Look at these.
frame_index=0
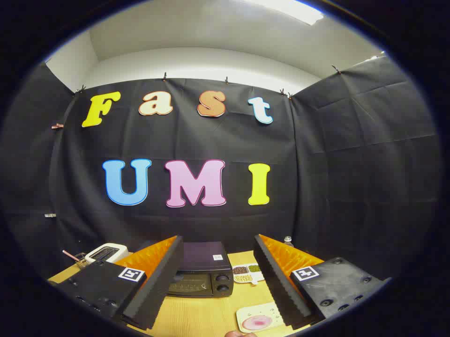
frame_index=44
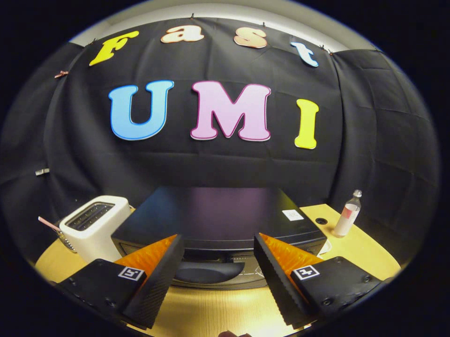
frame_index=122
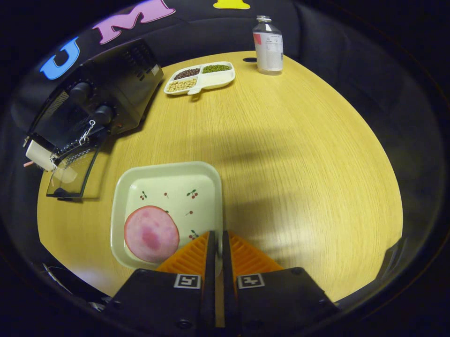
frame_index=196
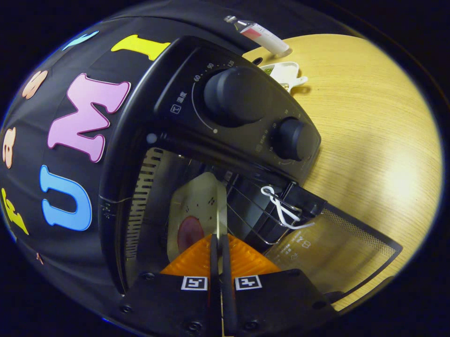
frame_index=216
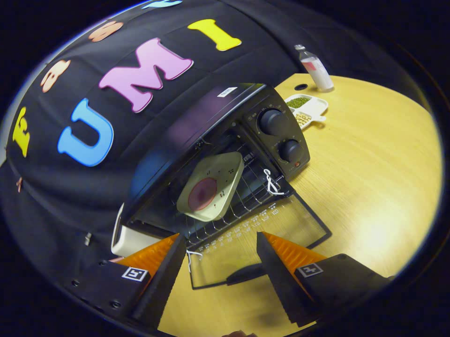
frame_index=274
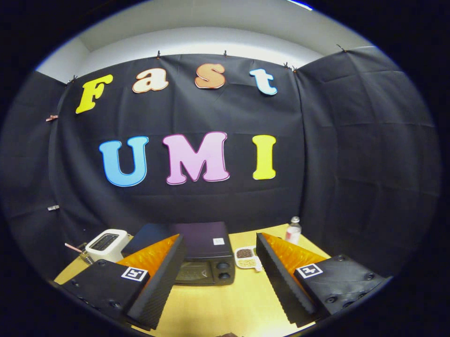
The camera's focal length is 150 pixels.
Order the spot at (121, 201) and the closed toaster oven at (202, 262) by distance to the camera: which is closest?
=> closed toaster oven at (202, 262)
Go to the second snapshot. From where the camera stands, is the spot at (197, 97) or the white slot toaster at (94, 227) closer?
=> white slot toaster at (94, 227)
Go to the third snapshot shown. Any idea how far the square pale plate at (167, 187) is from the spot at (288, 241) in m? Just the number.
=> 0.162
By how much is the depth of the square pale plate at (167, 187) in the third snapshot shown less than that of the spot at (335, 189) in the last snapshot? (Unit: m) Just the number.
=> 0.651
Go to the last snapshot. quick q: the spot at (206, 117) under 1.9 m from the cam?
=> yes
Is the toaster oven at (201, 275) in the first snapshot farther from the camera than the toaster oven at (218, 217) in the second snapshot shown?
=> yes
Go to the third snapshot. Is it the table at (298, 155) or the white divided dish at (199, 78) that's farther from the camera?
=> white divided dish
